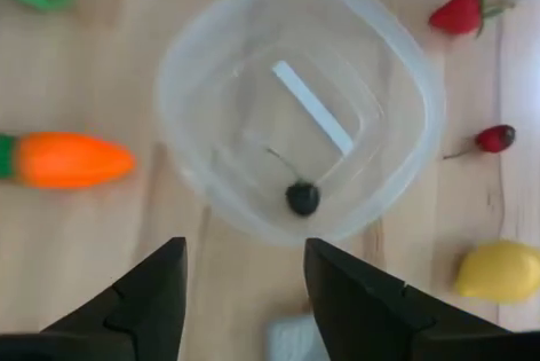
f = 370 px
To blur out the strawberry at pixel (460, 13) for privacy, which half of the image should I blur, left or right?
right
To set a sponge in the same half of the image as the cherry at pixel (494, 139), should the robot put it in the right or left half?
right
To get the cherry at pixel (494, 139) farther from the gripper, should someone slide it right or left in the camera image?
right
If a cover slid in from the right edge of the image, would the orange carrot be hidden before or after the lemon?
after
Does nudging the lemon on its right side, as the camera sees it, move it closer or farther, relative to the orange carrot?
closer
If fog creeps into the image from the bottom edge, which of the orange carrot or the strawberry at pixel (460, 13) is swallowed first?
the orange carrot
